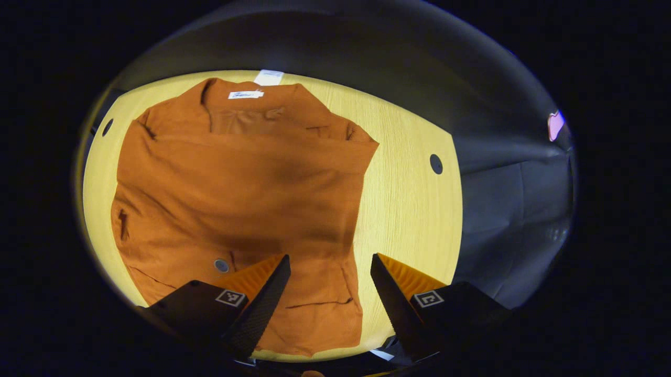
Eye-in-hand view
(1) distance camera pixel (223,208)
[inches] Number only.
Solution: 6.9
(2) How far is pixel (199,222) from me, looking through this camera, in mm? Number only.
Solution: 160
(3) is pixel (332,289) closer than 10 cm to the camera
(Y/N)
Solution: N
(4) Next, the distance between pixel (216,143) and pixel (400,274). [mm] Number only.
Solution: 271
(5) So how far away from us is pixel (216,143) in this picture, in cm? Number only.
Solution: 18.4
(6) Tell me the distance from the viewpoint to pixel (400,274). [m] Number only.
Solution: 0.101
